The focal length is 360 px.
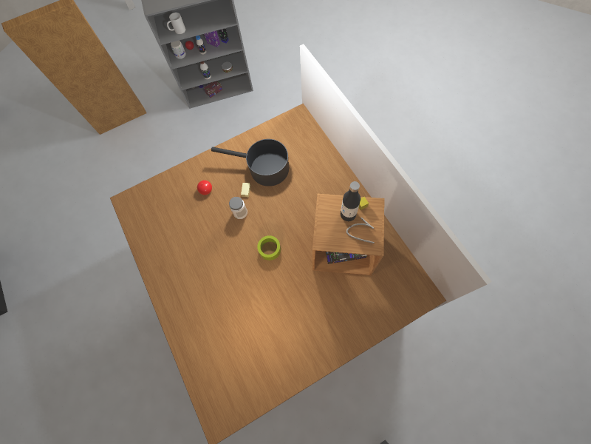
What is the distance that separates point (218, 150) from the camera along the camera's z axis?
1684 millimetres

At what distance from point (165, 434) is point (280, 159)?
5.797ft

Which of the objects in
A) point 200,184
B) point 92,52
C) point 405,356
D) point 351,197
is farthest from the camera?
point 92,52

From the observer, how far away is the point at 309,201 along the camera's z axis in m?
1.72

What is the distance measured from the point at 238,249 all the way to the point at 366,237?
2.041ft

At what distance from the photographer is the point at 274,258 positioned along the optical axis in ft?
5.28

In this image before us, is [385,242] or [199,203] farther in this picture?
[199,203]

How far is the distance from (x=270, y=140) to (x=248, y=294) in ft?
2.41

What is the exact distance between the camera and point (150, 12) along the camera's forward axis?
223.3cm

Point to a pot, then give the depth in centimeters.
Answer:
(264, 161), 180.5 centimeters

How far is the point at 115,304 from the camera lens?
244.1cm

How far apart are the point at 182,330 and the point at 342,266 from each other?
740mm

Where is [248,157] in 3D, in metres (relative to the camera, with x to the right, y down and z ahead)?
(-0.227, -0.309, 1.727)

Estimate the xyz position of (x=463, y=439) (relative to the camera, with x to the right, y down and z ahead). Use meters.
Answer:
(0.968, 1.253, 2.055)

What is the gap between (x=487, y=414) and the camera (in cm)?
209.6

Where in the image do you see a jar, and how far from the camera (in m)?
(238, 207), 1.592 m

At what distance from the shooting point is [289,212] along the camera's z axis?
1.70m

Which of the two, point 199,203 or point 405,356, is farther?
point 405,356

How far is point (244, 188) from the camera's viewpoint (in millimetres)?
1731

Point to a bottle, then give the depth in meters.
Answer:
(350, 203), 1.200 meters
